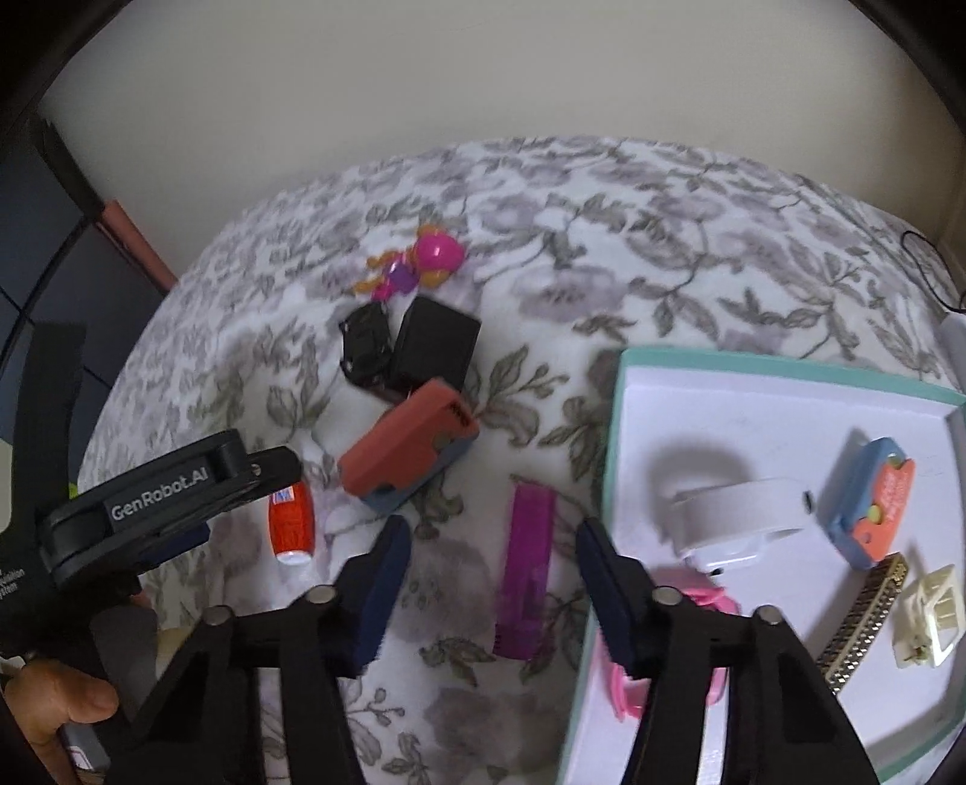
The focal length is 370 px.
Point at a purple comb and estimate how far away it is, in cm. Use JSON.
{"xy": [531, 524], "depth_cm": 16.5}
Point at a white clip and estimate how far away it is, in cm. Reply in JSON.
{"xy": [722, 527], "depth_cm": 11.1}
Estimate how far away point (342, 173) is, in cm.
47.8
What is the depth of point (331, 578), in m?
0.18
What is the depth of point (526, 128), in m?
0.36
